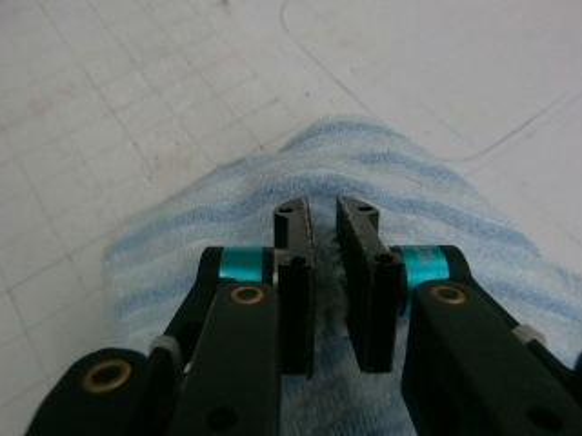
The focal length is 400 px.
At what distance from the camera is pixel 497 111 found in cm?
20.3

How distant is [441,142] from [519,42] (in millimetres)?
94

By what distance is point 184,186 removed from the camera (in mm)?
173

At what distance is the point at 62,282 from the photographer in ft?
0.499

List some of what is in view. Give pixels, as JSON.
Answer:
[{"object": "cloth", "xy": [370, 173]}]

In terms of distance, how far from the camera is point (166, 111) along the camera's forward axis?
0.192 meters

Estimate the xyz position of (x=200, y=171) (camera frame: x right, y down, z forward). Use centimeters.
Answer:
(-4.1, -2.1, 17.7)

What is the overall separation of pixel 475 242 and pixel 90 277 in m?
0.144

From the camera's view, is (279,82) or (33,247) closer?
(33,247)

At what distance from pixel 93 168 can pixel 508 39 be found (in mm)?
235

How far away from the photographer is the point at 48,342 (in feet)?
0.466

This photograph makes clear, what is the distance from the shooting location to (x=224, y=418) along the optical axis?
4.6cm

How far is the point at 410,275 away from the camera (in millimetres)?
81

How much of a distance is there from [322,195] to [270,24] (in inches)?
5.58

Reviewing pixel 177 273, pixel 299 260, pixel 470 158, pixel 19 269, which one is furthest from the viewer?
pixel 470 158

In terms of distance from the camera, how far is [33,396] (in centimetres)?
13.4

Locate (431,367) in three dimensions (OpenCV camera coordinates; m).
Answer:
(0.023, 0.024, 0.065)
